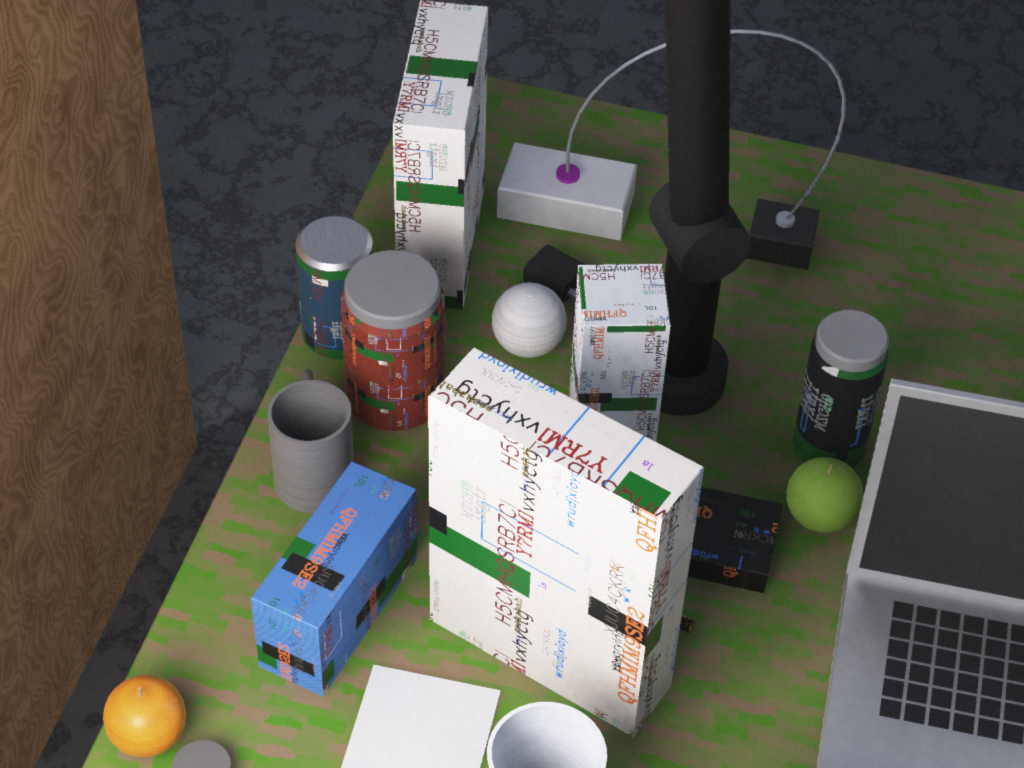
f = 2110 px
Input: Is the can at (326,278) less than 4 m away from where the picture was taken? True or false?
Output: true
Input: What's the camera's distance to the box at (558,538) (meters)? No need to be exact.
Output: I'd say 1.5 m.
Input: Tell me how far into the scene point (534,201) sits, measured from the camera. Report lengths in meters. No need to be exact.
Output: Looks like 2.0 m.
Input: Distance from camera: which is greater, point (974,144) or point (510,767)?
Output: Point (974,144) is more distant.
